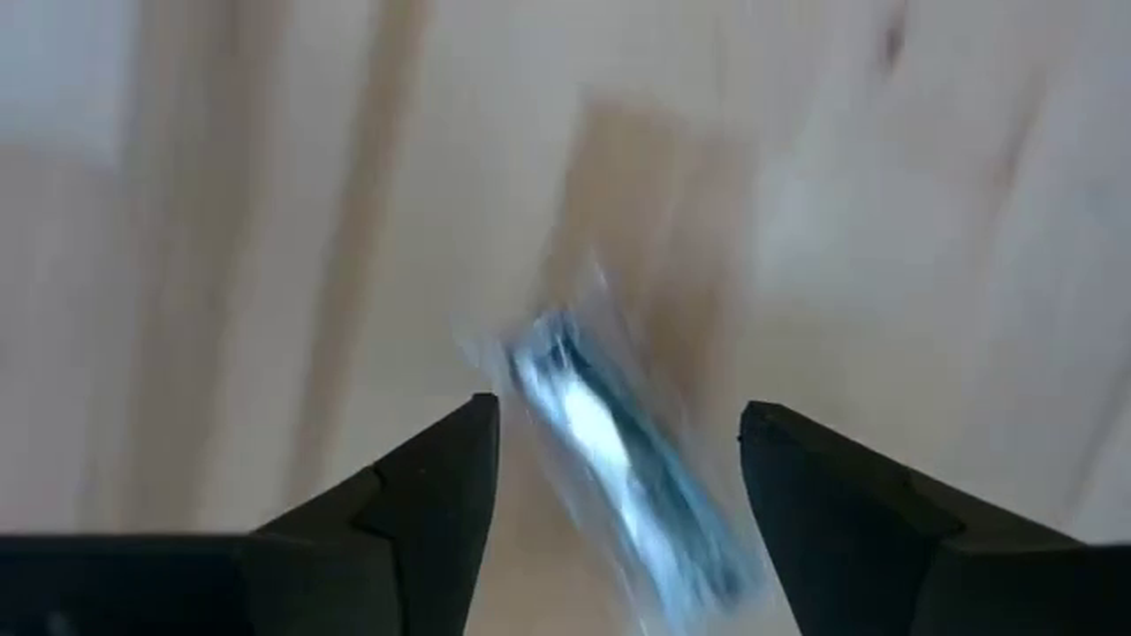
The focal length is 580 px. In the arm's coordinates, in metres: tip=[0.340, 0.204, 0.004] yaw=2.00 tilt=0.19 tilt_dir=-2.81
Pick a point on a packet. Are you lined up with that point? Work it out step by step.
Packet: at (615, 454)
Where the gripper would land: (613, 396)
Error right in the picture: about 0.000 m
Error up in the picture: about -0.013 m
Picture right, in the arm's axes = (cos(yaw), sin(yaw)) = (cos(2.00), sin(2.00)) = (-0.416, 0.909)
Picture up, in the arm's axes = (-sin(yaw), cos(yaw)) = (-0.909, -0.416)
Move = error right * picture right + error up * picture up = 0.000 * (-0.416, 0.909) + (-0.013) * (-0.909, -0.416) = (0.012, 0.005) m
New position = tip + move = (0.340, 0.204) + (0.012, 0.005) = (0.352, 0.209) m
Length of the move = sqrt(0.012^2 + 0.005^2) = 0.013 m
Lined up (within 0.02 m)? 0.013 < 0.02, so yes
